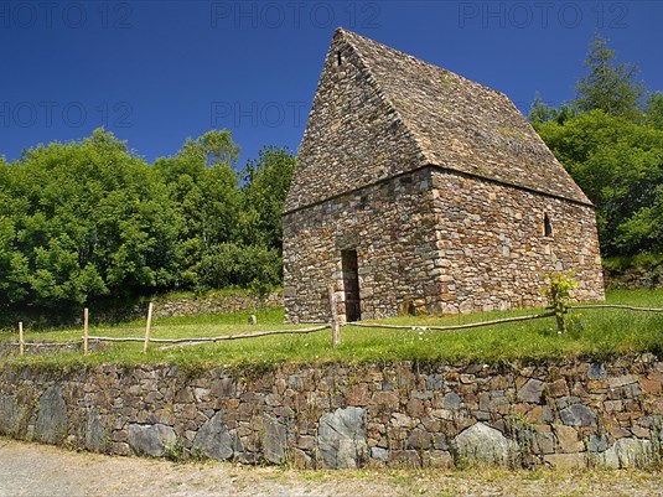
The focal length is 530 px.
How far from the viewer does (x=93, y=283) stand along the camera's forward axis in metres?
29.1

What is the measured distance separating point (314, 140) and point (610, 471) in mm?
15306

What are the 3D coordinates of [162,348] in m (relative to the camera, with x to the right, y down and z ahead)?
(-3.96, 2.36, 12.47)

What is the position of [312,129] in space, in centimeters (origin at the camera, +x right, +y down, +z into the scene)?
(-71, -455, 2025)

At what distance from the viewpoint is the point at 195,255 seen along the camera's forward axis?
34073mm

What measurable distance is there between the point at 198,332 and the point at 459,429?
11.8m

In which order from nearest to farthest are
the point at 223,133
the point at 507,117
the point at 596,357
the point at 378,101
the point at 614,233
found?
the point at 596,357
the point at 378,101
the point at 507,117
the point at 614,233
the point at 223,133

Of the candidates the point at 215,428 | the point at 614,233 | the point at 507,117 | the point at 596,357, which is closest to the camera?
the point at 596,357

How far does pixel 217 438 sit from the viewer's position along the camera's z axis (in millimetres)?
9761

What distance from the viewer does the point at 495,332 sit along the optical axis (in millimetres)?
9317

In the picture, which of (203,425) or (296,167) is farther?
(296,167)

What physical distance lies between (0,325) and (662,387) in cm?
3194

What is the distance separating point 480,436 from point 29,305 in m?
30.1

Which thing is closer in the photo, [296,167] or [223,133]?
[296,167]

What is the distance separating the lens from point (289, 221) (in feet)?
65.0

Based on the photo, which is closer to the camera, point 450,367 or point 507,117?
point 450,367

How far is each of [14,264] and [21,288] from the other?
4.66ft

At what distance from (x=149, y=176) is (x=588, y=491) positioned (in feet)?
105

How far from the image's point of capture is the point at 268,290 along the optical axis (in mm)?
30473

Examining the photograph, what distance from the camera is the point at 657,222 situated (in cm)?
2593

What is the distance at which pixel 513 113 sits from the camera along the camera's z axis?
2354 centimetres

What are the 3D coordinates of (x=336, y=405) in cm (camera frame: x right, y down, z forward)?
(8, 267, 898)

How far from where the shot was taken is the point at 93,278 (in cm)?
2916
